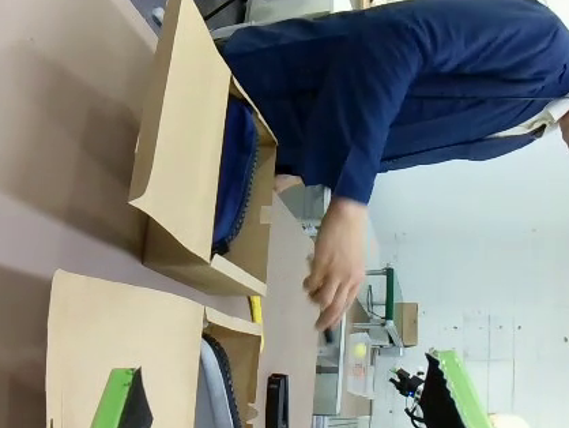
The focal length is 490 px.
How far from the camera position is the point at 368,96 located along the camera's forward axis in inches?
25.39

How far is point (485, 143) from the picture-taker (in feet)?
2.70

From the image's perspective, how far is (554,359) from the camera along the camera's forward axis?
309.9 centimetres

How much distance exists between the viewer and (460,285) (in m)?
3.57

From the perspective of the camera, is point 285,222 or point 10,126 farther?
point 285,222

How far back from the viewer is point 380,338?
260.5cm

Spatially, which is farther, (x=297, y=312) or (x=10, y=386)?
(x=297, y=312)

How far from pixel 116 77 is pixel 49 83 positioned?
10.8 centimetres

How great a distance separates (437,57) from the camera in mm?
673

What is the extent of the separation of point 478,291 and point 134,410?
3.75 meters

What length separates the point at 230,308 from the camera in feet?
2.50

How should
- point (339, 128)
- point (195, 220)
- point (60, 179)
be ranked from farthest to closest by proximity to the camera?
point (339, 128), point (195, 220), point (60, 179)

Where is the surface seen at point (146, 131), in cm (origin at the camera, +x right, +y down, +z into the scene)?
(-11.1, -6.7, 38.5)

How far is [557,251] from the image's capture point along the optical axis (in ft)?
11.17

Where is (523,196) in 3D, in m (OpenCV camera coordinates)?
(1.697, -0.139, 3.238)

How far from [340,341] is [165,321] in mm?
1807

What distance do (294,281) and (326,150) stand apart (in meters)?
0.49

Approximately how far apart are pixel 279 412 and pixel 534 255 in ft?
10.48

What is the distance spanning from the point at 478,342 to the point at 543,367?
21.05 inches

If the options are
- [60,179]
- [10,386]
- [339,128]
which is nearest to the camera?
[10,386]

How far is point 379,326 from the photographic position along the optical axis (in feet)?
7.98

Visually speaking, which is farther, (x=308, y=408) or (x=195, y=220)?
(x=308, y=408)

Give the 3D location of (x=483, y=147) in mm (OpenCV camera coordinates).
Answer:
(355, -121, 830)
